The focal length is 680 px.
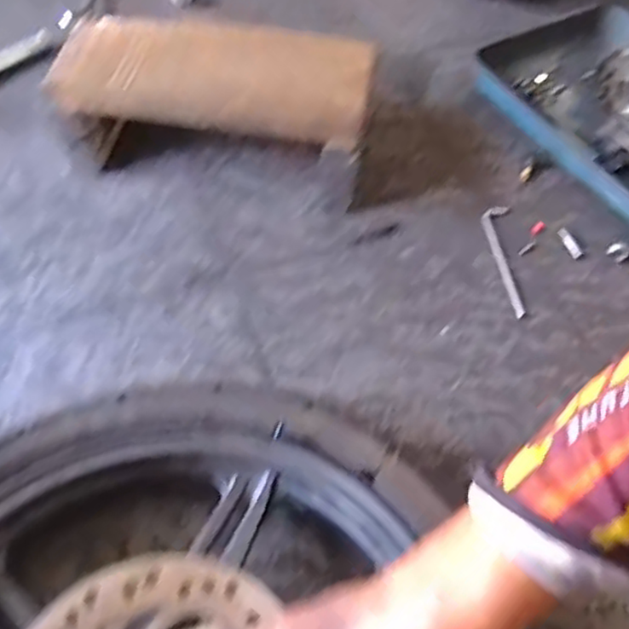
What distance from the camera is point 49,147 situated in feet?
2.464

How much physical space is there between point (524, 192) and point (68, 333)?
1.640ft

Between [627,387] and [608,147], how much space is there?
58.8cm

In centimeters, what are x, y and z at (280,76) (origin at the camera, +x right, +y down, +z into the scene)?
(-3.2, -23.5, 66.9)

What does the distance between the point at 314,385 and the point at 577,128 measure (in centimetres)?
47.4

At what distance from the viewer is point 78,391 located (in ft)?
1.979

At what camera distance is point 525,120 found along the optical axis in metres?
0.779

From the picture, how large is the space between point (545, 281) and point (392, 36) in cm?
44.3

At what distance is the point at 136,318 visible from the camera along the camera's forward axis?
0.642 metres

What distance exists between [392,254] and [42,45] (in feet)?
1.699

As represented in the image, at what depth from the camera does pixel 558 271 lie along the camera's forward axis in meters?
0.688

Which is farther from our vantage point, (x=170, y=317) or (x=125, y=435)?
(x=170, y=317)

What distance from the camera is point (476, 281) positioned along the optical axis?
26.39 inches

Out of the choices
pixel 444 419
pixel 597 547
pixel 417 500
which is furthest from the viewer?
pixel 444 419

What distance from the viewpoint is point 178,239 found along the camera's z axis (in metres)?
0.691

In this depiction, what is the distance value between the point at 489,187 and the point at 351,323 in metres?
0.240

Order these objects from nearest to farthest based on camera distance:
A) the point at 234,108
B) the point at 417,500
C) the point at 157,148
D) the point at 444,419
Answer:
1. the point at 417,500
2. the point at 444,419
3. the point at 234,108
4. the point at 157,148

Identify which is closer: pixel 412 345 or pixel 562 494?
pixel 562 494

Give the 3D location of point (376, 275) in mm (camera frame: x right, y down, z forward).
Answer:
(62, -39, 673)

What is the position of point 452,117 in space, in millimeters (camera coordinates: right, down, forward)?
(171, -243, 821)

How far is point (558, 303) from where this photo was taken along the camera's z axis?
2.166 ft

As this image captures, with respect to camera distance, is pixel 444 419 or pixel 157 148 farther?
pixel 157 148

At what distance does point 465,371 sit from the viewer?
24.21 inches
